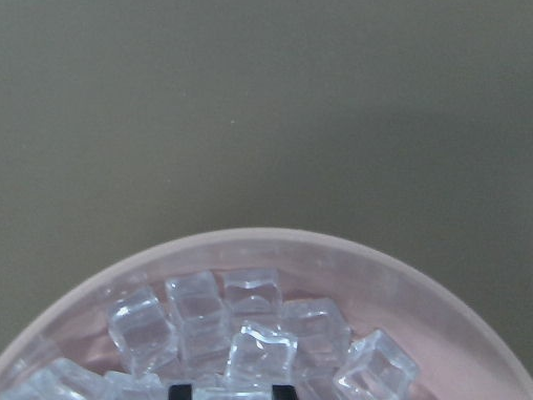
### Would you mind estimating how wide the ice at pixel [317, 321] is?
roughly 0.023 m

